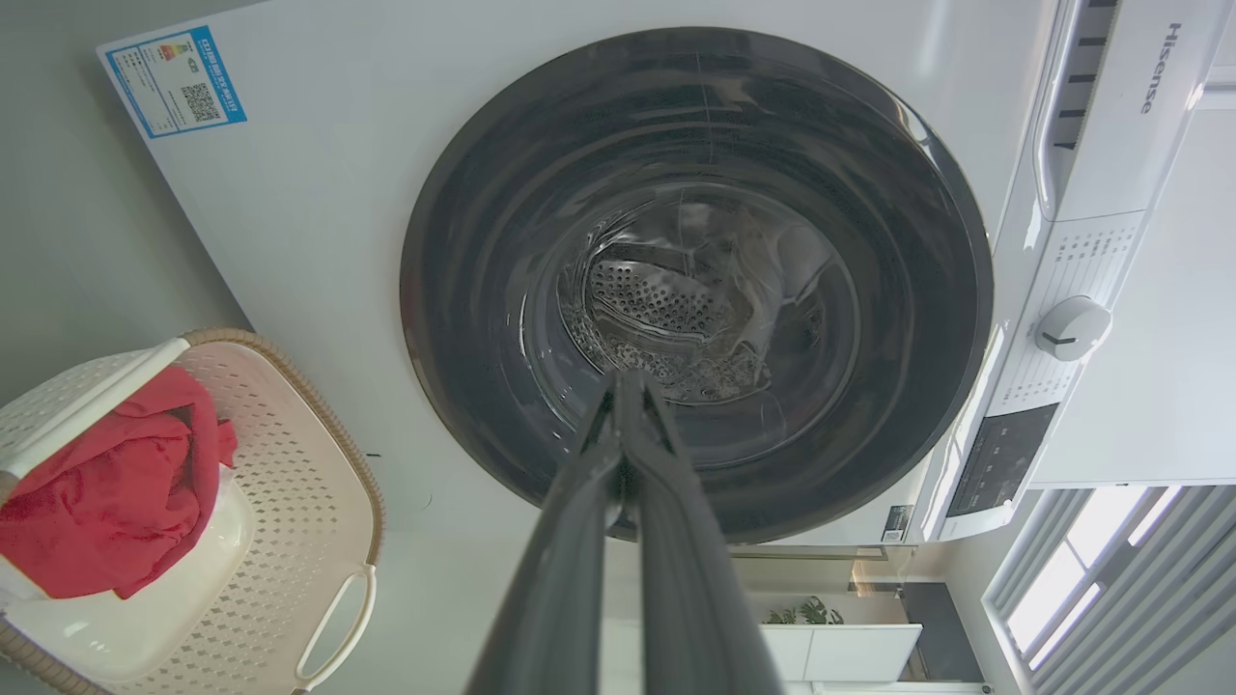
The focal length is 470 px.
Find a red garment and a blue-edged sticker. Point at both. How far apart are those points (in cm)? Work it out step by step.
Red garment: at (104, 514), depth ≈ 28.4 cm
Blue-edged sticker: at (169, 69), depth ≈ 34.4 cm
Gap across the image ≈ 33.1 cm
Depth gap = 34.4 − 28.4 = 6.0 cm
Straight-line distance = √(gap across the image² + depth gap²) = √(33.1² + 6.0²) = 33.6 cm
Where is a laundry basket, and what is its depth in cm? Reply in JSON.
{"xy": [238, 653], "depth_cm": 42.9}
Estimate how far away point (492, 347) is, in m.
0.430
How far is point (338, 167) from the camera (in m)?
0.375
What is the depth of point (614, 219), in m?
0.383
